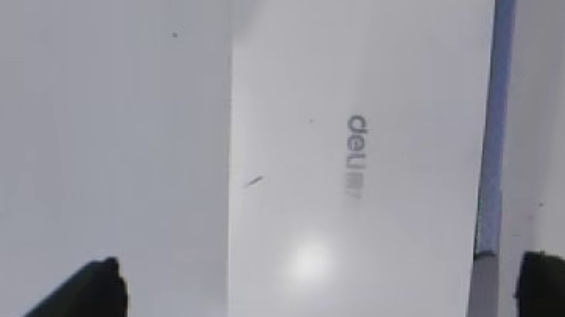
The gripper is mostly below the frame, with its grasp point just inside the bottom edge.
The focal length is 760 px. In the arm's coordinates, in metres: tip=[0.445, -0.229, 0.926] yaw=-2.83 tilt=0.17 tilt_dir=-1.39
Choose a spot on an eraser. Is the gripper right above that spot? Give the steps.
Eraser: at (360, 126)
Spot straight below the gripper: (307, 183)
Offset right in the image ≈ 0.012 m
Offset up in the image ≈ 0.014 m
Image right, in the arm's axes = (cos(yaw), sin(yaw)) = (cos(-2.83), sin(-2.83)) = (-0.952, -0.307)
Image up, in the arm's axes = (-sin(yaw), cos(yaw)) = (0.307, -0.952)
Move = offset right × image right + offset up × image up = 0.012 × (-0.952, -0.307) + 0.014 × (0.307, -0.952) = (-0.007, -0.017) m
Goal = tip + move = (0.445, -0.229) + (-0.007, -0.017) = (0.438, -0.246) m
Distance to move = √((-0.007)² + (-0.017)²) = 0.018 m
Lined up (within 0.02 m)? 0.018 < 0.02, so yes
